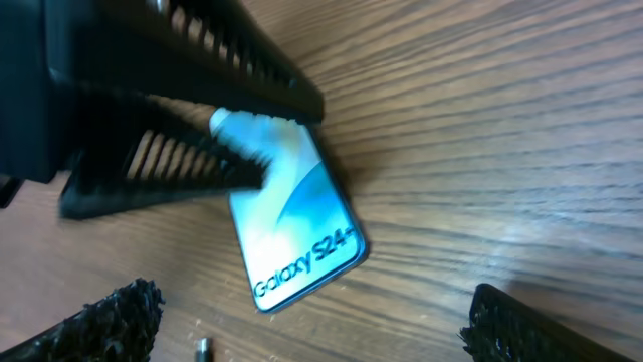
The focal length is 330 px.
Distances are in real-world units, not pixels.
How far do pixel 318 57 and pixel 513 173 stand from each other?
14.1 cm

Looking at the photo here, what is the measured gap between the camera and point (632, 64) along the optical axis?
0.12m

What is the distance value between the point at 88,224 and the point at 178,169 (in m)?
0.28

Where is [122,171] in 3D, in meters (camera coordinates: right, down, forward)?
(-0.078, -0.003, 0.129)

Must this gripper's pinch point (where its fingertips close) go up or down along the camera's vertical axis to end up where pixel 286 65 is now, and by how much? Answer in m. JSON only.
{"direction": "up", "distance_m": 0.074}

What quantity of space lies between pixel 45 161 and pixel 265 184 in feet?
0.39

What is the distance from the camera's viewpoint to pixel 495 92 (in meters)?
0.15

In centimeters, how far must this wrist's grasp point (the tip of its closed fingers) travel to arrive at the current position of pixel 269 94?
6.3

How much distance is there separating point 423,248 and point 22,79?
0.480 ft

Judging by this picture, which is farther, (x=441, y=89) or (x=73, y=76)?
(x=441, y=89)

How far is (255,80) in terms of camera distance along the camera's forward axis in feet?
0.32

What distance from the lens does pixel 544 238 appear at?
123mm

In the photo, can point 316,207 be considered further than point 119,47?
Yes

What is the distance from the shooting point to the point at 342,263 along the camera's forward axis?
16.0cm

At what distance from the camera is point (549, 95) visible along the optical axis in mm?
135

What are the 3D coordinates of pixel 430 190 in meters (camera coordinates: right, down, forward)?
(0.053, 0.005, 0.152)

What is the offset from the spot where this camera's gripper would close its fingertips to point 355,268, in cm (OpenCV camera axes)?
(1.9, 1.0, 6.8)

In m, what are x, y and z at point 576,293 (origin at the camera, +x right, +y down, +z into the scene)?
(0.091, 0.040, 0.114)

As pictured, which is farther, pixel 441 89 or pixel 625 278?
pixel 441 89

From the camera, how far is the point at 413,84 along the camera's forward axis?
6.79 inches

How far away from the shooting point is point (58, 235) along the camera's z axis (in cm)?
38.5

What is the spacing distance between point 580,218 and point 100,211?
177 millimetres

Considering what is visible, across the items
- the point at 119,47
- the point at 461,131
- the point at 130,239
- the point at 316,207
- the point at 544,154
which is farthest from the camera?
the point at 130,239

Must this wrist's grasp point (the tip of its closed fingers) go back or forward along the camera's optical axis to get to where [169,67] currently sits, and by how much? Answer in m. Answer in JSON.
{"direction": "back", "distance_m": 0.018}

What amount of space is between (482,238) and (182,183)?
0.13 metres

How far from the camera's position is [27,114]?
79 millimetres

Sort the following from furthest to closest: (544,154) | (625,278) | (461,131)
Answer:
(461,131) > (544,154) > (625,278)
